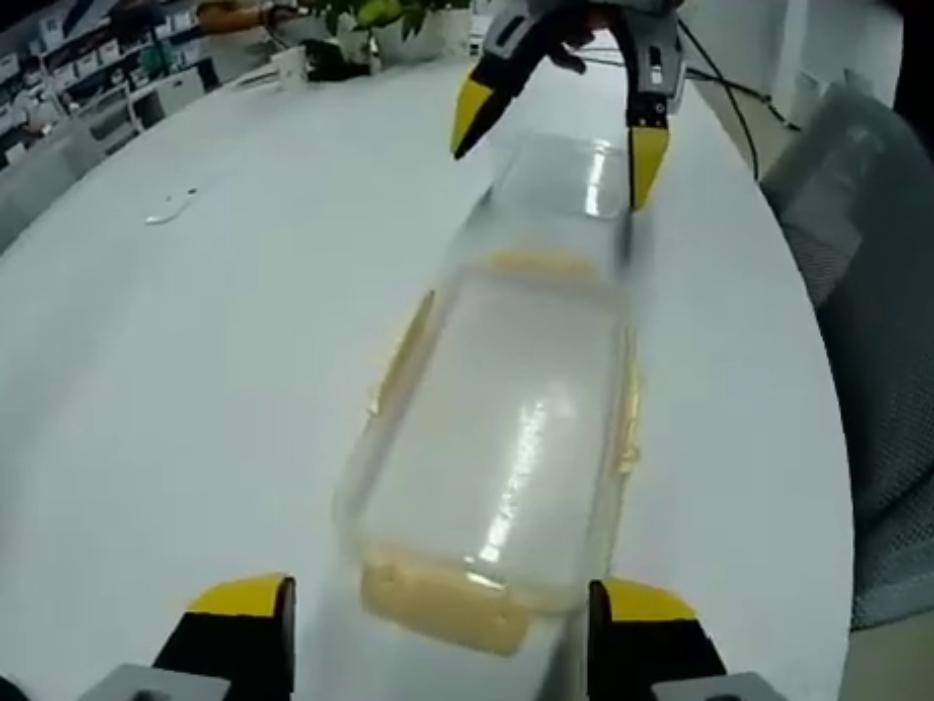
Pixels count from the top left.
The container @ x=479, y=495 lies at roughly 16.8cm from the camera.
The container @ x=479, y=495 is roughly 11.8cm across.
